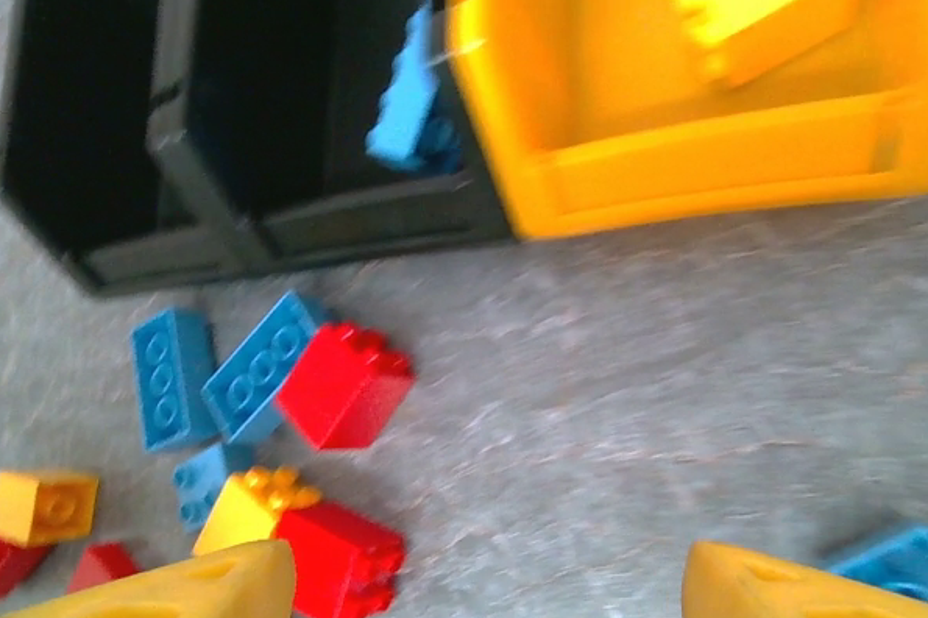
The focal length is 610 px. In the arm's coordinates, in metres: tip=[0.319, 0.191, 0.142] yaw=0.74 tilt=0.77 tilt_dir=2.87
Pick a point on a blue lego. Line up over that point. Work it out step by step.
Blue lego: pixel (910, 559)
Spot straight below the gripper: (665, 507)
Gap right in the picture ≈ 0.066 m
Gap up in the picture ≈ -0.010 m
Picture right, in the arm's axes = (cos(yaw), sin(yaw)) = (cos(0.74), sin(0.74)) = (0.738, 0.674)
Picture up, in the arm's axes = (-sin(yaw), cos(yaw)) = (-0.674, 0.738)
Move = gap right × picture right + gap up × picture up = 0.066 × (0.738, 0.674) + (-0.010) × (-0.674, 0.738) = (0.055, 0.037) m
New position = tip + move = (0.319, 0.191) + (0.055, 0.037) = (0.374, 0.228) m
Length of the move = √(0.055² + 0.037²) = 0.066 m
Lined up before the move (within 0.02 m)? 0.066 ≥ 0.02, so no
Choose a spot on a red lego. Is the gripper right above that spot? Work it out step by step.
Red lego: pixel (348, 383)
Spot straight below the gripper: (665, 507)
Gap right in the picture ≈ -0.107 m
Gap up in the picture ≈ 0.045 m
Picture right, in the arm's axes = (cos(yaw), sin(yaw)) = (cos(0.74), sin(0.74)) = (0.738, 0.674)
Picture up, in the arm's axes = (-sin(yaw), cos(yaw)) = (-0.674, 0.738)
Move = gap right × picture right + gap up × picture up = -0.107 × (0.738, 0.674) + 0.045 × (-0.674, 0.738) = (-0.109, -0.039) m
New position = tip + move = (0.319, 0.191) + (-0.109, -0.039) = (0.210, 0.152) m
Length of the move = √((-0.109)² + (-0.039)²) = 0.116 m
Lined up (within 0.02 m)? 0.116 ≥ 0.02, so no
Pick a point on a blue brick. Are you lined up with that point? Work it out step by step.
Blue brick: pixel (172, 347)
Spot straight below the gripper: (665, 507)
Gap right in the picture ≈ -0.224 m
Gap up in the picture ≈ 0.069 m
Picture right, in the arm's axes = (cos(yaw), sin(yaw)) = (cos(0.74), sin(0.74)) = (0.738, 0.674)
Picture up, in the arm's axes = (-sin(yaw), cos(yaw)) = (-0.674, 0.738)
Move = gap right × picture right + gap up × picture up = -0.224 × (0.738, 0.674) + 0.069 × (-0.674, 0.738) = (-0.212, -0.100) m
New position = tip + move = (0.319, 0.191) + (-0.212, -0.100) = (0.107, 0.091) m
Length of the move = √((-0.212)² + (-0.100)²) = 0.234 m
Lined up (within 0.02 m)? 0.234 ≥ 0.02, so no
